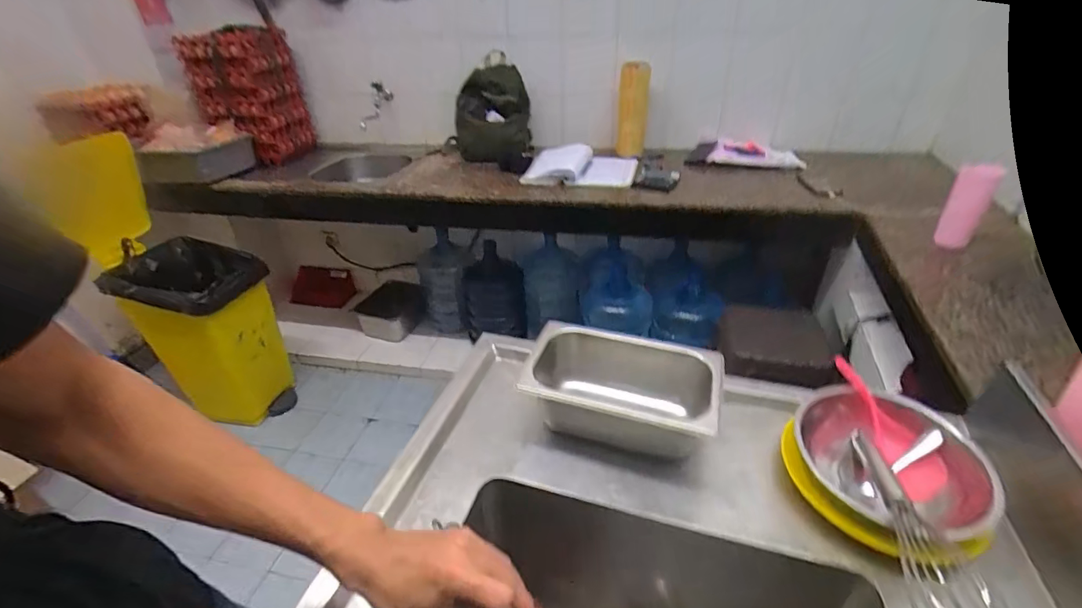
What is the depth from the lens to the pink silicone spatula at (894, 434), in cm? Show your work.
Opposite edges: (837, 355), (932, 497)
Physical size parallel to the image plane ≈ 22.6 cm
Size in the image = √((932 - 837)² + (497 - 355)²) = 171 px
Focal length ≈ 460 px
Distance = focal length × physical size / size in the image = 460 × 22.6 / 171 = 60.8 cm
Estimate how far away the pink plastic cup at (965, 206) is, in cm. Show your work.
Opposite edges: (987, 163), (944, 248)
Physical size parallel to the image plane ≈ 21.0 cm
Size in the image = √((987 - 944)² + (248 - 163)²) = 95 px
Distance = focal length × physical size / size in the image = 460 × 21.0 / 95 = 101.7 cm
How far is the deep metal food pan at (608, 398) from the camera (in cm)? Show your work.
Opposite edges: (521, 371), (719, 411)
Physical size parallel to the image plane ≈ 29.0 cm
Size in the image = √((719 - 521)² + (411 - 371)²) = 202 px
Distance = focal length × physical size / size in the image = 460 × 29.0 / 202 = 66.0 cm
